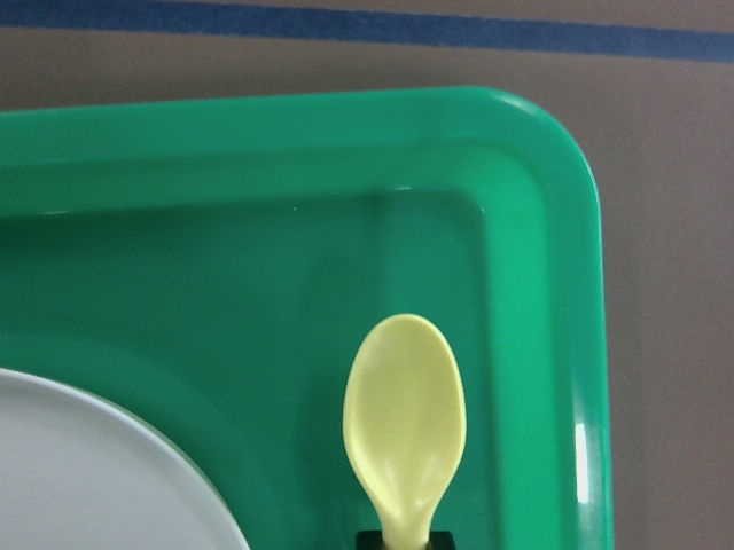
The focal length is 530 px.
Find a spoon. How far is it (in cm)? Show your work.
Location: (404, 400)
Opposite edges: (343, 431), (465, 431)
Span in the image = 465 - 343 = 122 px
Real span ≈ 3.4 cm
Depth = focal length * real span / span in the image = 530 * 3.4 / 122 = 14.8 cm
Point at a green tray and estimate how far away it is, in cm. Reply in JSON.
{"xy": [204, 254], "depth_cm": 16.9}
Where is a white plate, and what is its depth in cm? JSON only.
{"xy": [90, 480], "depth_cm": 16.5}
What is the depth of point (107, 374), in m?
0.169
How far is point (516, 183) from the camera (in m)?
0.154
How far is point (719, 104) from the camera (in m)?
0.178
